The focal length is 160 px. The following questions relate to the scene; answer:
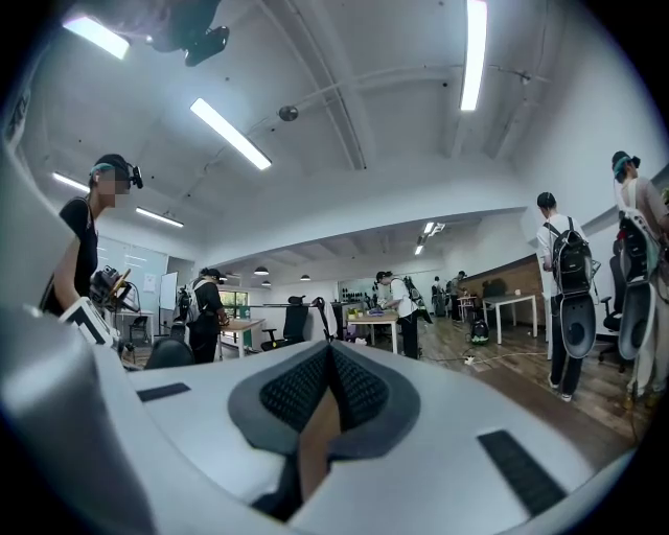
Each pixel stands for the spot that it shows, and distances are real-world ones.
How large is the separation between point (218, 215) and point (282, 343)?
4267mm

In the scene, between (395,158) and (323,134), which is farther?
(395,158)

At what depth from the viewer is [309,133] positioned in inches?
81.23

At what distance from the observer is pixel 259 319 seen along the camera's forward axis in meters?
2.63

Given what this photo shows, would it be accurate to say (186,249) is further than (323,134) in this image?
Yes

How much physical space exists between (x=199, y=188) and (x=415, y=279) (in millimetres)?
6895

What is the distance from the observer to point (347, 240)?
481.1 centimetres

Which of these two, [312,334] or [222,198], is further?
[222,198]

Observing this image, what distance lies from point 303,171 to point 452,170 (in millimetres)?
2746

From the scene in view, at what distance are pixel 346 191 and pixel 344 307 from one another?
2025 mm

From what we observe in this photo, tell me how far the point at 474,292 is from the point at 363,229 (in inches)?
169.27

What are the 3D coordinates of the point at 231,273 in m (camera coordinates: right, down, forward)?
(-4.167, 0.428, 5.914)

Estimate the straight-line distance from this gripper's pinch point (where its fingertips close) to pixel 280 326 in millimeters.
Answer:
2771

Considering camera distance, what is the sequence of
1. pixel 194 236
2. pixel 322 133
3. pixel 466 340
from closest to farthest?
pixel 322 133
pixel 466 340
pixel 194 236

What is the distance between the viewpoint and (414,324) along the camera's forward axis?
226.6cm

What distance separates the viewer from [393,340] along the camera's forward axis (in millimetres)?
2048

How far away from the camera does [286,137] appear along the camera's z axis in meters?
2.11

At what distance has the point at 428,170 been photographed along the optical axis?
86.44 inches

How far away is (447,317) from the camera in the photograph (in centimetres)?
503.9

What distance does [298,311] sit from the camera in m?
2.38

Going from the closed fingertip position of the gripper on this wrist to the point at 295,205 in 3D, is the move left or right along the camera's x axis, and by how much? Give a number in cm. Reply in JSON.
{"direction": "left", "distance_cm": 73.8}

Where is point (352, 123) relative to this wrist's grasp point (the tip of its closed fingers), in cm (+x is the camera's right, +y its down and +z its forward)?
(30.6, -202.5, 168.4)

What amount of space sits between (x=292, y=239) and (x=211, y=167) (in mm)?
2259

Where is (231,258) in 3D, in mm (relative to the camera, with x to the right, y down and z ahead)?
(-2530, -110, 3594)

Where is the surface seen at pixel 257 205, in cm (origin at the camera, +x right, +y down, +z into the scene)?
(-181.2, -141.5, 352.9)

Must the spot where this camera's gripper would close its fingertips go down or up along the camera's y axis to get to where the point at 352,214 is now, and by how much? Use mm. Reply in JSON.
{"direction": "up", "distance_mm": 868}

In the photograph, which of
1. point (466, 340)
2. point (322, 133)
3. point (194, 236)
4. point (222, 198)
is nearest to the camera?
point (322, 133)
